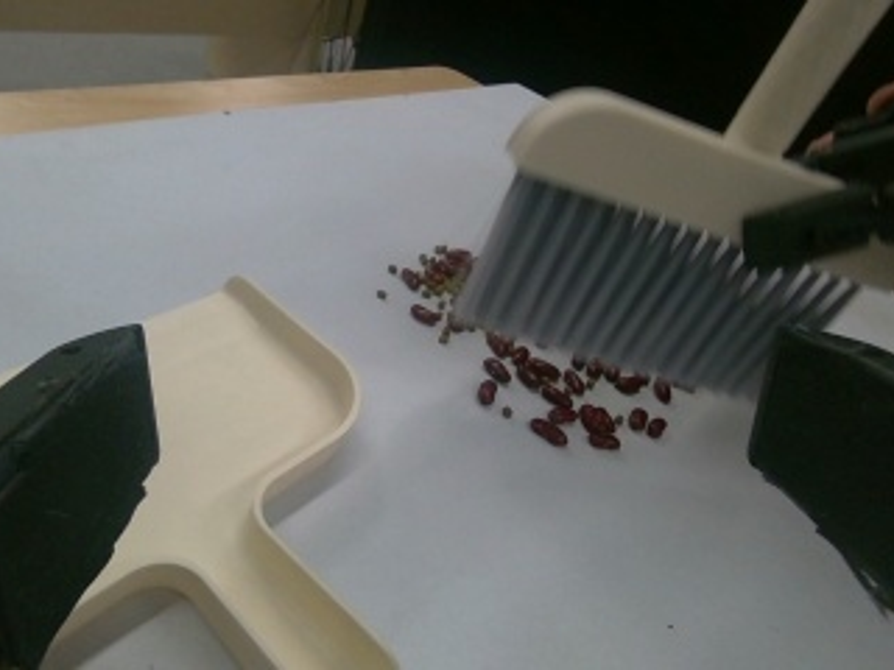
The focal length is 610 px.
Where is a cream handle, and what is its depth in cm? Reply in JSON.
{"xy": [825, 34], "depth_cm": 18.8}
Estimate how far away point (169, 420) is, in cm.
22.4
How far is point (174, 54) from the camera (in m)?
1.59
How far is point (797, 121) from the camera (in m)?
0.20
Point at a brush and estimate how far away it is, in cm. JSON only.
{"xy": [613, 277], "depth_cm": 23.3}
